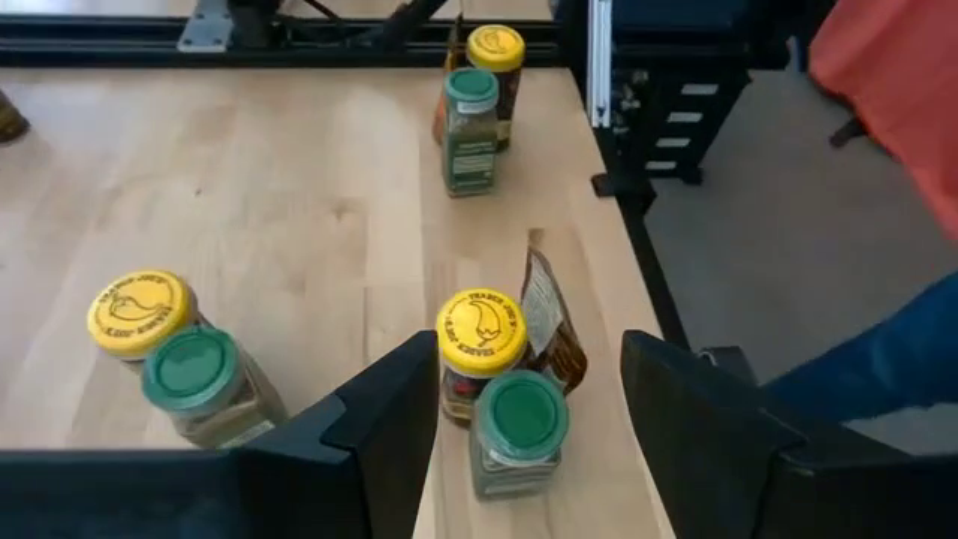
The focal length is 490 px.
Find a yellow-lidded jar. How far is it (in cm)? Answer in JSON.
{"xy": [494, 44], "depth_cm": 41.2}
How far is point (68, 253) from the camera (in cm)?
39.0
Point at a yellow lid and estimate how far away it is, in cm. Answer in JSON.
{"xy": [481, 322], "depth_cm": 25.6}
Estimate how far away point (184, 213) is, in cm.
42.2
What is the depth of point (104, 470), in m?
0.04
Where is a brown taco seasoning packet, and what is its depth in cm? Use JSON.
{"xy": [557, 360], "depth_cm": 28.5}
